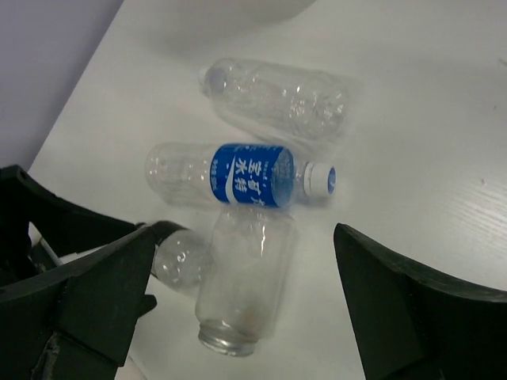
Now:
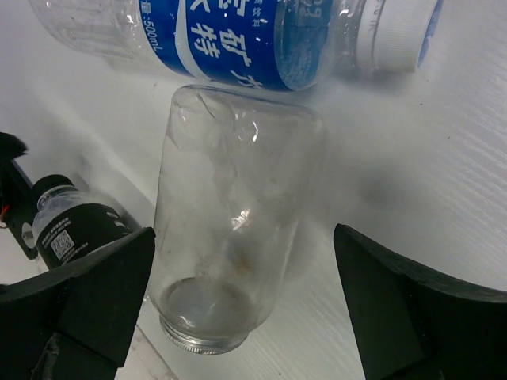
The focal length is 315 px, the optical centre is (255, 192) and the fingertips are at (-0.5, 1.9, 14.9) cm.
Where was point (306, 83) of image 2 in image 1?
[285, 203]
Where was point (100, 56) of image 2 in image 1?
[166, 198]
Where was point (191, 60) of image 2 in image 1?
[231, 194]
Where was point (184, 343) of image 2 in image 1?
[215, 347]
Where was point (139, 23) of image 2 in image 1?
[207, 179]
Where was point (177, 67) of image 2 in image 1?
[223, 198]
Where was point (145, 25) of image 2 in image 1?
[211, 179]
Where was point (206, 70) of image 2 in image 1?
[238, 198]
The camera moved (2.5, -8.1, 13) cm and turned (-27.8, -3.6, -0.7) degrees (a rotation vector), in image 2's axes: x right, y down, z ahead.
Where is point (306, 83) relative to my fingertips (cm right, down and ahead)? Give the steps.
Match in image 1: (285, 203)
Lens distortion: small
Corrected for the turn = (285, 203) rotated by (27.8, 3.6, 0.7) degrees = (311, 40)
Parallax in y = 40 − 83 = -43 px
Pixels from centre = 40 − 192 = -152 px
Depth = (focal length × move down − pixels from centre × move ahead) / parallax = (315 × (-8.1) − (-152) × 13) / (-43) = (-2551.5 − (-1976)) / (-43) = -575.5 / (-43) = 13.4 cm
Right of the camera = (x − centre x) × depth / focal length = (306 − 255) × 13.4 / 315 = 2.2 cm
Down from the camera = (y − centre y) × depth / focal length = (83 − 192) × 13.4 / 315 = -4.6 cm
Offset = (right, down, depth) − fingertips = (2.2, -4.6, 13.4) − (-0.5, 1.9, 14.9) = (2.7, -6.5, -1.5) cm
Between the fingers? no
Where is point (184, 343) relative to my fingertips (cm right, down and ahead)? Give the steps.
Match in image 1: (215, 347)
Lens distortion: small
Corrected for the turn = (215, 347) rotated by (27.8, 3.6, 0.7) degrees = (238, 182)
Parallax in y = 182 − 343 = -161 px
Pixels from centre = 182 − 192 = -10 px
Depth = (focal length × move down − pixels from centre × move ahead) / parallax = (315 × (-8.1) − (-10) × 13) / (-161) = (-2551.5 − (-130)) / (-161) = -2421.5 / (-161) = 15.0 cm
Right of the camera = (x − centre x) × depth / focal length = (184 − 255) × 15.0 / 315 = -3.4 cm
Down from the camera = (y − centre y) × depth / focal length = (343 − 192) × 15.0 / 315 = 7.2 cm
Offset = (right, down, depth) − fingertips = (-3.4, 7.2, 15.0) − (-0.5, 1.9, 14.9) = (-2.9, 5.3, 0.1) cm
Between the fingers? no
